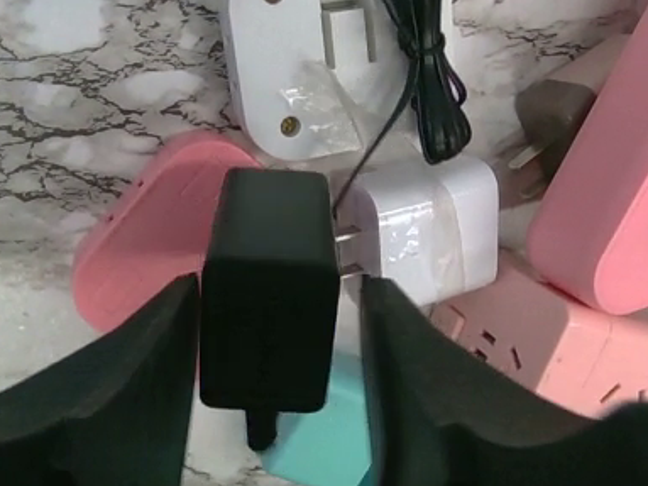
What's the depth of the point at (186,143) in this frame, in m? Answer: Looks like 0.180 m.
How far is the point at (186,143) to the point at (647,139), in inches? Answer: Around 5.0 in.
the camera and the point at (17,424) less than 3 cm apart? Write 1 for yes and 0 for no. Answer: 0
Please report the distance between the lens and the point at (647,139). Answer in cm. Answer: I'd estimate 18.1 cm.
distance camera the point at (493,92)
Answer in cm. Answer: The depth is 21.9 cm.
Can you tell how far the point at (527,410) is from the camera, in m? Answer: 0.079 m, roughly.
